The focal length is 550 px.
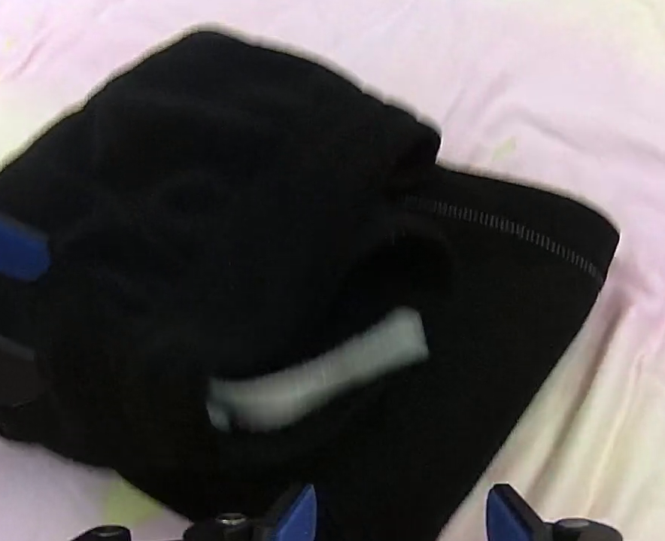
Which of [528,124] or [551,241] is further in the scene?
[528,124]

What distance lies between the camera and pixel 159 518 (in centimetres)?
23.5

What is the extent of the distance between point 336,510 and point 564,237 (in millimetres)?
172

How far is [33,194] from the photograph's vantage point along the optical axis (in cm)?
28.4

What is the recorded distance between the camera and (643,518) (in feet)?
0.668

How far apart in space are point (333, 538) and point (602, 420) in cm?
13.5

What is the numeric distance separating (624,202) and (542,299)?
4.50 inches

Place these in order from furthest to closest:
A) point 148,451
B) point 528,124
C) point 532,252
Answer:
point 528,124
point 532,252
point 148,451

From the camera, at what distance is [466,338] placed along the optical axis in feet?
0.793

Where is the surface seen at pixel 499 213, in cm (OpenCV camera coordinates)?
(8.3, -3.0, 27.2)

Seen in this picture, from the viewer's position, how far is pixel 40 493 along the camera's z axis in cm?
25.4

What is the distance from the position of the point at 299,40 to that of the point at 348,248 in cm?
30.5

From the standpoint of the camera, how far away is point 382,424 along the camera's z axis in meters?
0.226

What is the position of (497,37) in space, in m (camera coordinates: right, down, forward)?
(0.130, -0.199, 0.427)

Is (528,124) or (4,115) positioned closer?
(528,124)

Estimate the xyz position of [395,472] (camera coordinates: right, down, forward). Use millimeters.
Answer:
(25, 82, 215)

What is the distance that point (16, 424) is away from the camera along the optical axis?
25.9cm

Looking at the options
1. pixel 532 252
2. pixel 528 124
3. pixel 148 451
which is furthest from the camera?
pixel 528 124

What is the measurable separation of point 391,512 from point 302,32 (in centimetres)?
40.8

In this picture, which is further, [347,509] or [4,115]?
[4,115]

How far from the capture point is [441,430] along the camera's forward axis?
22.3cm

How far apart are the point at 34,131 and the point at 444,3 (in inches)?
15.13

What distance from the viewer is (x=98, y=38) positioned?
54.0 centimetres
